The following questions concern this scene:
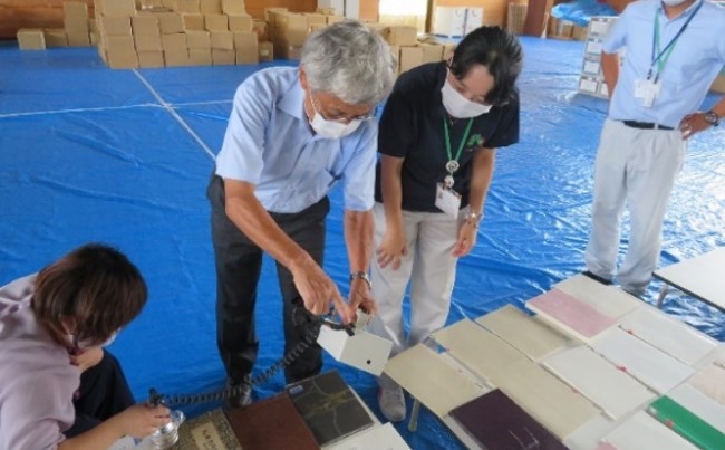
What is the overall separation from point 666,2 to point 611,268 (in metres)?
1.20

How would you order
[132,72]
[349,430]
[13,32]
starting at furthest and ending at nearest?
1. [13,32]
2. [132,72]
3. [349,430]

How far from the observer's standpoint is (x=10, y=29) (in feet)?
26.0

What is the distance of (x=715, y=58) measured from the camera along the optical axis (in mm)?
2059

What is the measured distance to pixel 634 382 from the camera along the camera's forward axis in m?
1.47

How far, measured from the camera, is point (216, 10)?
7172 millimetres

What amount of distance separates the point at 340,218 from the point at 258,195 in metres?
1.68

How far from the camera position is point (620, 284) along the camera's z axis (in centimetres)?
249

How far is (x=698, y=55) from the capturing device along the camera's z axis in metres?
2.05

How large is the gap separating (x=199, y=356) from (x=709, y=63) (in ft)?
7.71

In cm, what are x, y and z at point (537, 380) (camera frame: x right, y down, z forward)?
(51, 45, 148)

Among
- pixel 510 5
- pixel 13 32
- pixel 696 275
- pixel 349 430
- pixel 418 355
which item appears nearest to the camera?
pixel 349 430

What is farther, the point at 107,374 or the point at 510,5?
the point at 510,5

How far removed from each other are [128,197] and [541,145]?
333 cm

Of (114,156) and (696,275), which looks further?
(114,156)

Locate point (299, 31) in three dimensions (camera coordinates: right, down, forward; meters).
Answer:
(-0.94, -2.87, 7.55)

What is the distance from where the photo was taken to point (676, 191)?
3.67 m

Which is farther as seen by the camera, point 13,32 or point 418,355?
point 13,32

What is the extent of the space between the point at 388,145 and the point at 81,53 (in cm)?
734

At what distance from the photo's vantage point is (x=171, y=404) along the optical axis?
1.62 m

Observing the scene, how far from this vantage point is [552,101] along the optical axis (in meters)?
5.95

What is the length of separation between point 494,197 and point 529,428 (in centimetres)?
226

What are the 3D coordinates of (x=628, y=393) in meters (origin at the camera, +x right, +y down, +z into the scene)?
(0.75, 0.47, 1.43)
